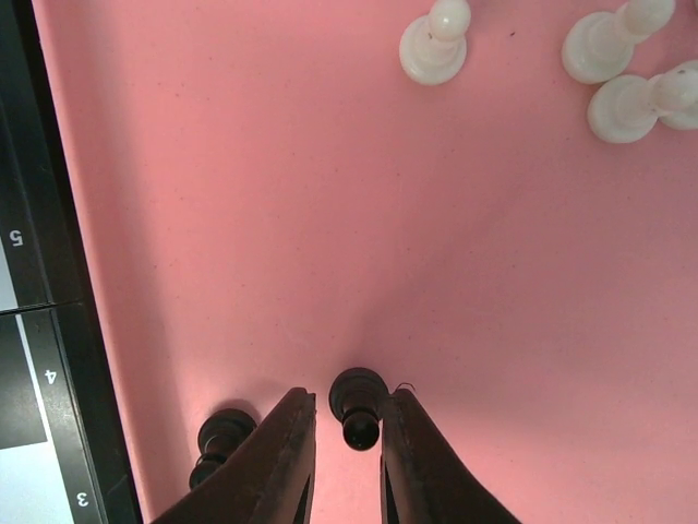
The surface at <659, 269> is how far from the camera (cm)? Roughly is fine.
Approximately 11 cm.
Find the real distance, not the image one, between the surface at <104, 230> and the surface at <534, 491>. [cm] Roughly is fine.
Approximately 13 cm.
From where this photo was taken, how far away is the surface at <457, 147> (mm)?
Approximately 107 mm.
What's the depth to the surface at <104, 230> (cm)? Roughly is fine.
Approximately 11 cm.
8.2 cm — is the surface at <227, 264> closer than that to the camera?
No.
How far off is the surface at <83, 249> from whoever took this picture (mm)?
Approximately 100 mm.
